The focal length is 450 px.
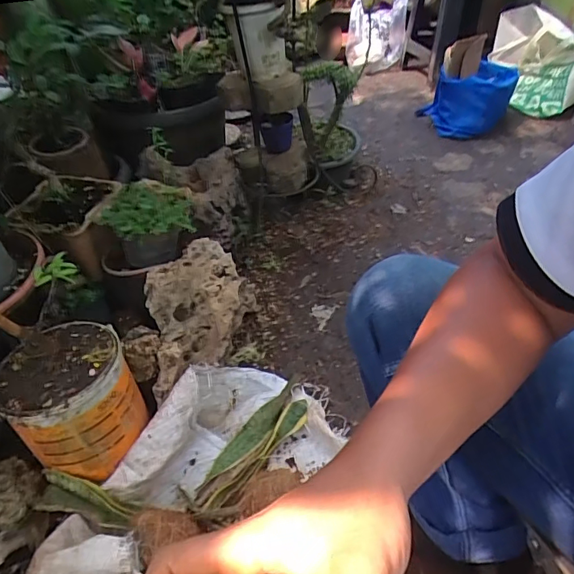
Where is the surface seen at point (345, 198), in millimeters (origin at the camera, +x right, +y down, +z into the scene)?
(174, -265, 1355)

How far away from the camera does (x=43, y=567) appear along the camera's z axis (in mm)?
550

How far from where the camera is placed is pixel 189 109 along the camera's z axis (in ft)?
3.639

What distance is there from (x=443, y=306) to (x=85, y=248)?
687mm

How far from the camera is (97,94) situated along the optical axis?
1006 mm

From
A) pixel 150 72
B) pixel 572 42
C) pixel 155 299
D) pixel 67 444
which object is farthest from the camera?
pixel 572 42

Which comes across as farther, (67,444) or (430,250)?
(430,250)

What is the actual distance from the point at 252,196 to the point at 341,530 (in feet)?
3.552

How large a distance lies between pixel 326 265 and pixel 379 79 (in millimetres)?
1293

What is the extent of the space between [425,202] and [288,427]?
88.3 cm

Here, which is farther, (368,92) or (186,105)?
(368,92)

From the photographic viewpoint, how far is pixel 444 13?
71.30 inches

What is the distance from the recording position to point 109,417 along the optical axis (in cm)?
65.7

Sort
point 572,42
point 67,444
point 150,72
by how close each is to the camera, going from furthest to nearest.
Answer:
1. point 572,42
2. point 150,72
3. point 67,444

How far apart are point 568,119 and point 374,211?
2.783 ft

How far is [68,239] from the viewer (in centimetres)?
80.6

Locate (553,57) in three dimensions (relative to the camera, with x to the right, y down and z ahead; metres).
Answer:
(0.926, -0.797, 1.574)

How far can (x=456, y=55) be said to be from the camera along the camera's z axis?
1606mm

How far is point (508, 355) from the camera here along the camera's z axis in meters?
0.329

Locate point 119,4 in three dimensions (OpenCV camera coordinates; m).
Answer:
(-0.326, -0.549, 0.881)

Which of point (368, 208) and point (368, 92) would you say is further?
point (368, 92)

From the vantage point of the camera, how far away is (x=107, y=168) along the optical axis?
97.9 centimetres

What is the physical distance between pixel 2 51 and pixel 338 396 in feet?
2.540
